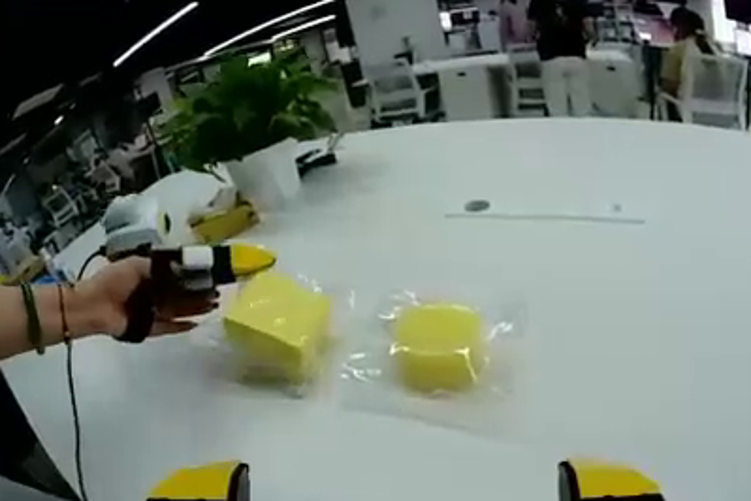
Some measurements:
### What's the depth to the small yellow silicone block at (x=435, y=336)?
32.4 cm

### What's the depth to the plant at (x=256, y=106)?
65.6 cm

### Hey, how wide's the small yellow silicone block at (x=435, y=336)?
7.5 cm

